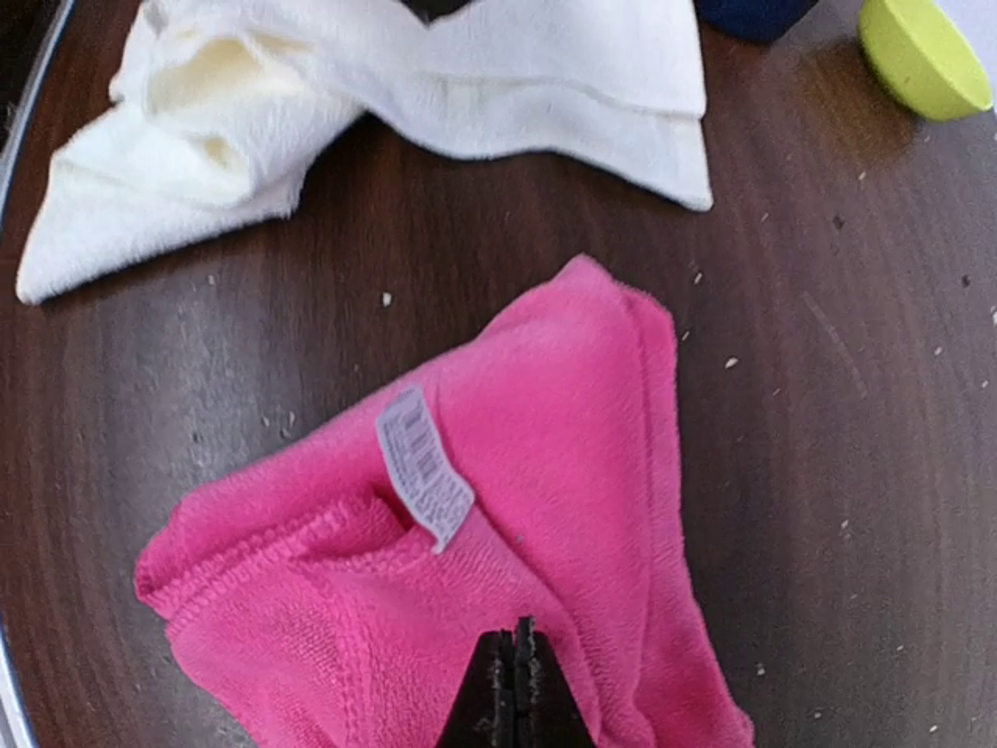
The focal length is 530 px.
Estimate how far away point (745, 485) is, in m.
0.178
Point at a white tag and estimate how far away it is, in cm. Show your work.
Position in the image: (438, 497)
Edge pixels: (390, 404), (455, 531)
Span in the image = √((455 - 390)² + (531 - 404)²) = 143 px
Real span ≈ 3.0 cm
Depth = focal length × real span / span in the image = 530 × 3.0 / 143 = 11.1 cm
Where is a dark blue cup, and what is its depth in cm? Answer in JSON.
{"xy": [759, 22], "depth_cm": 21.0}
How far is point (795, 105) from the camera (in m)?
0.225
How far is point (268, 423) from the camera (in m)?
0.154
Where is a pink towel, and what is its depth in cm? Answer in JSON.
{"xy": [313, 608], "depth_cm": 11.2}
